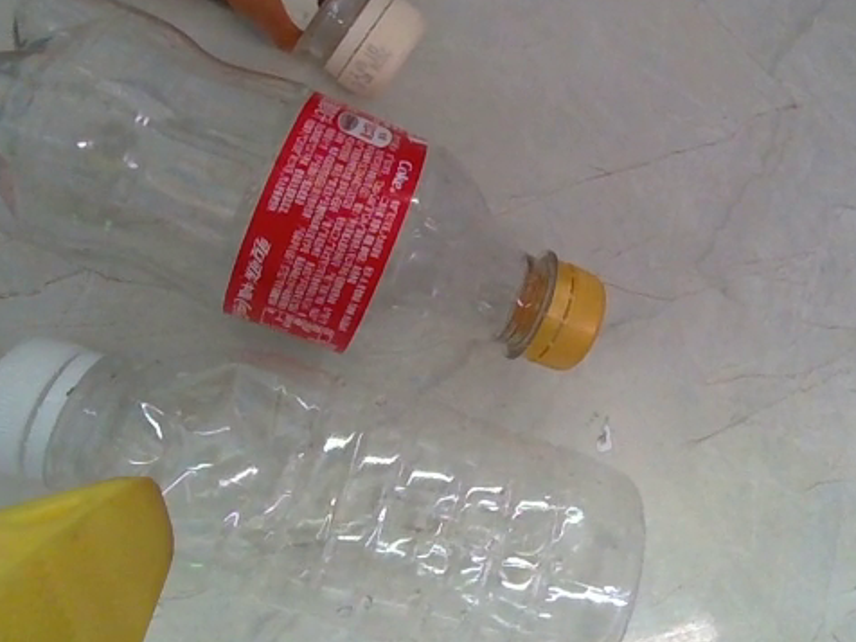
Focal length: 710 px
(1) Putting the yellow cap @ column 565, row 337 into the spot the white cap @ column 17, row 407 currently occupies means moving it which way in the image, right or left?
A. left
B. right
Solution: A
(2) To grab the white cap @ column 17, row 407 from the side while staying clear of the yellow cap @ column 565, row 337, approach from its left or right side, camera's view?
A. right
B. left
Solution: B
